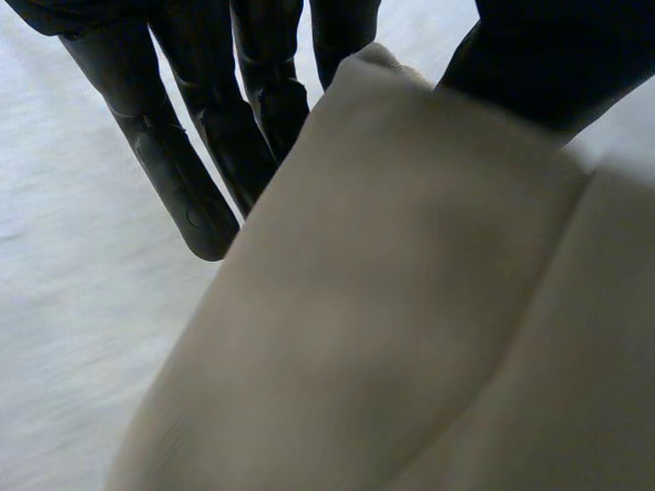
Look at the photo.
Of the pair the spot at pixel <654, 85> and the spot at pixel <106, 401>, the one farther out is the spot at pixel <654, 85>.
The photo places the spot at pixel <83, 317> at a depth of 50.5 centimeters.
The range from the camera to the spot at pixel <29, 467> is 44.6 centimeters.
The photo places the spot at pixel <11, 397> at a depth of 45.6 centimeters.
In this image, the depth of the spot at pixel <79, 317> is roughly 50.4 centimeters.
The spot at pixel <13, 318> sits 47.7 centimeters from the camera.
